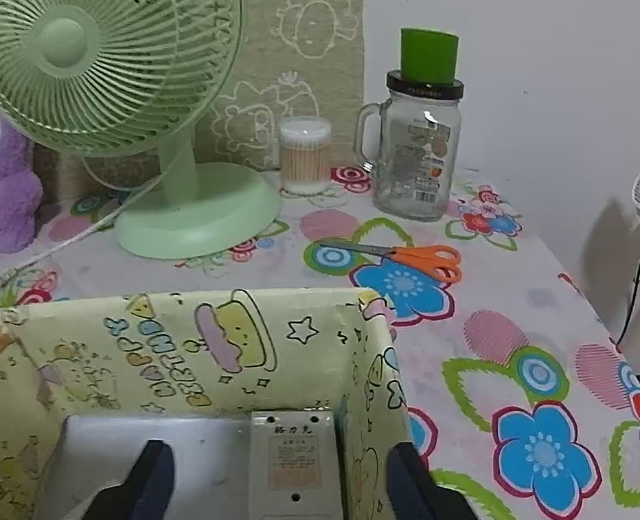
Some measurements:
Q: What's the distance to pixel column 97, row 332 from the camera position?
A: 0.178 metres.
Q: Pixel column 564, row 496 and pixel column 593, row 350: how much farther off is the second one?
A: 0.095 metres.
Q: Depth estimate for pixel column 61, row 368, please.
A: 0.189 metres.
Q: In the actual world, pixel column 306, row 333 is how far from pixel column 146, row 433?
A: 0.115 metres.
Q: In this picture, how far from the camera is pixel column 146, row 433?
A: 0.211 metres.
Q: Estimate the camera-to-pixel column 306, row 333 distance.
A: 0.188 metres.
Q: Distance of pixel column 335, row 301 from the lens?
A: 0.182 metres.
